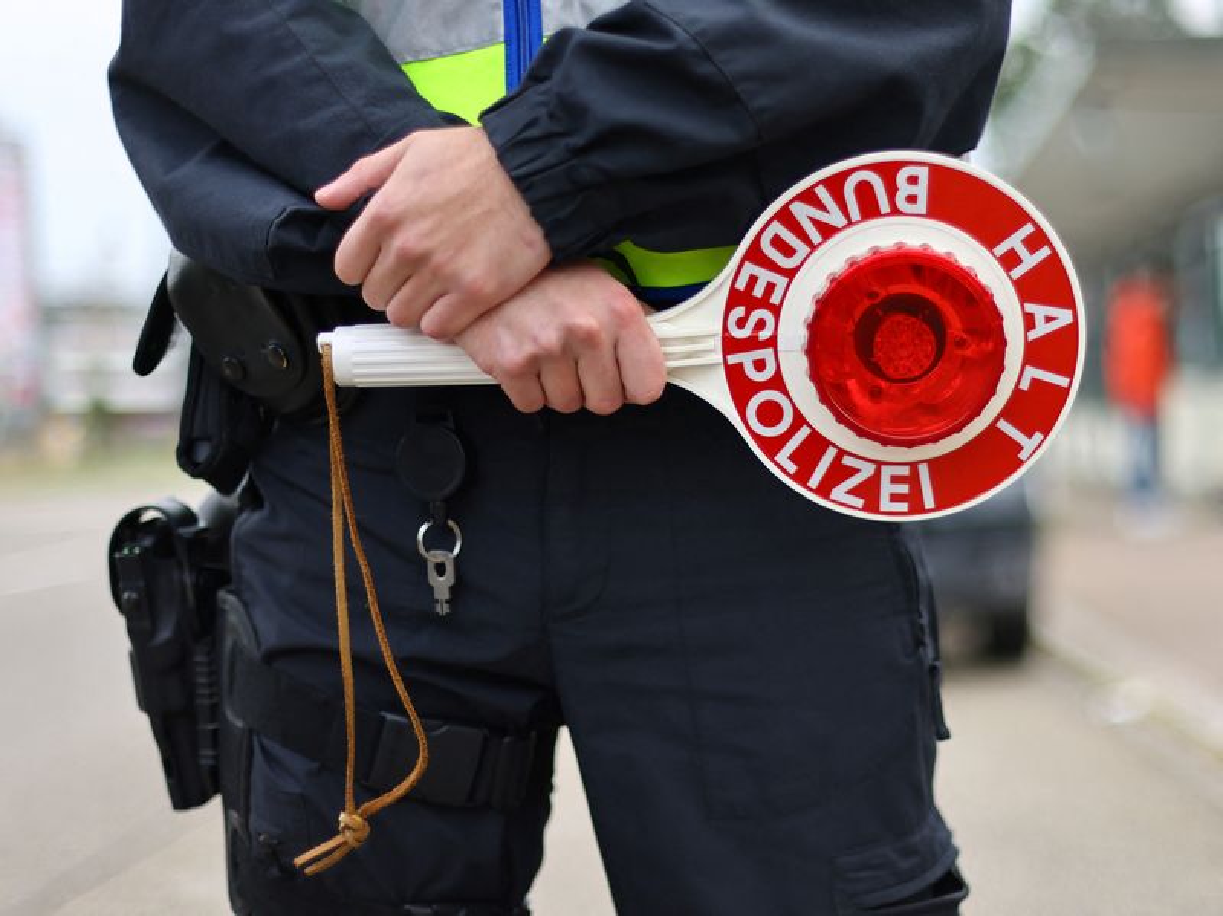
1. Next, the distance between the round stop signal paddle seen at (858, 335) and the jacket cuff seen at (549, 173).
15.4 cm
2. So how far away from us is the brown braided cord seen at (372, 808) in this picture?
99.6 cm
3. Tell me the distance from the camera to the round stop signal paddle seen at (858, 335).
92.1 cm
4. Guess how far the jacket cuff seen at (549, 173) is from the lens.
90.8 cm
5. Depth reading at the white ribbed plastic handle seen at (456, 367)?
94.4 cm
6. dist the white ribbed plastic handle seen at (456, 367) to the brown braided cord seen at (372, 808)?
22.0 cm
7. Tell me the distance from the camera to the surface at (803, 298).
92.1 cm
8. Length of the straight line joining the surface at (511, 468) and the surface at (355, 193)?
15.9 cm
